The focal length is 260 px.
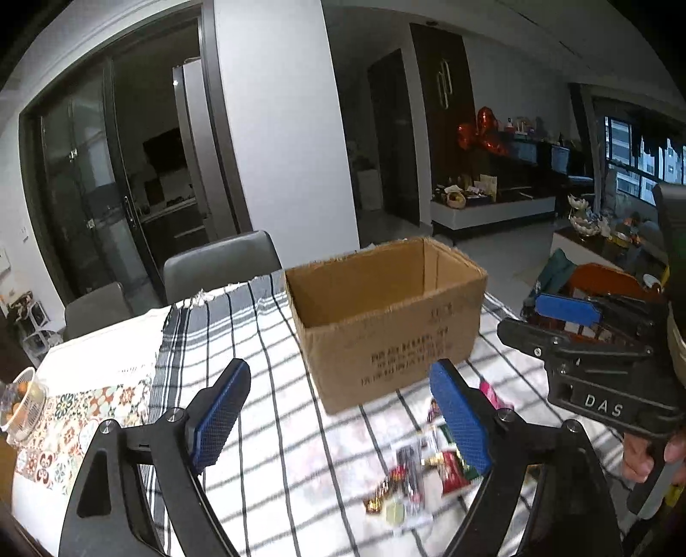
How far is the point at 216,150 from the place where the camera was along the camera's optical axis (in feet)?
3.815

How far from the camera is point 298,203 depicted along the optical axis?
4.557 ft

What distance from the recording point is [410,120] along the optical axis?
2294 millimetres

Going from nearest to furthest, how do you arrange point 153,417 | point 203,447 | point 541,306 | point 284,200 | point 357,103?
point 203,447, point 541,306, point 153,417, point 284,200, point 357,103

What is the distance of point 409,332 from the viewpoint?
28.1 centimetres

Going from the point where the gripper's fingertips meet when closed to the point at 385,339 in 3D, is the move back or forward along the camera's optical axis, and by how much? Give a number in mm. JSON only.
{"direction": "forward", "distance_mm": 145}

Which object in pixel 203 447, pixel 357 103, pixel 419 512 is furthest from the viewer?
pixel 357 103

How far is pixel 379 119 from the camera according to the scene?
288.8 centimetres

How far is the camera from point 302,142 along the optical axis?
1222 millimetres

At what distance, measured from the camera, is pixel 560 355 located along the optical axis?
99 mm

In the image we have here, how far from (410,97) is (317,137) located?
1681 millimetres

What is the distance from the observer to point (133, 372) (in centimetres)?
42.8

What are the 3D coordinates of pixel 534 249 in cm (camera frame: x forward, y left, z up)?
(211.9, -198.1, 42.6)

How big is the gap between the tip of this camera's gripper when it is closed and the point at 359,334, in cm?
13.3

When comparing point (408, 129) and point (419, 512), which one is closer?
point (419, 512)

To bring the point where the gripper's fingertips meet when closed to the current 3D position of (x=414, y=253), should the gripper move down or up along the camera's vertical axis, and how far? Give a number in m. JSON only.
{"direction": "up", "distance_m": 0.096}

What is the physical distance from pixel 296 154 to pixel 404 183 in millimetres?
2033

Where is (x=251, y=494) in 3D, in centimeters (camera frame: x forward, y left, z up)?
(23.2, 10.5, -24.2)

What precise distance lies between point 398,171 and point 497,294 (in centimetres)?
201.6

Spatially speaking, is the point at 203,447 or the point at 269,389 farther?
the point at 269,389

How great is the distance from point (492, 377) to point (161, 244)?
11.860 feet

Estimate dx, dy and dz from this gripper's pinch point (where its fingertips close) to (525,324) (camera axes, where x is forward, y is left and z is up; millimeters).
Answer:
(1, -114, 14)

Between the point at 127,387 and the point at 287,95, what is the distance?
139.8cm

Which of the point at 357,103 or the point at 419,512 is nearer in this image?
the point at 419,512

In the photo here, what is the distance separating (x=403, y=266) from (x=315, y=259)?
1203 millimetres

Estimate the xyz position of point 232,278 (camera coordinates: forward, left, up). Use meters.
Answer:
(0.721, 0.312, 0.037)

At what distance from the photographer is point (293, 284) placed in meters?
0.372
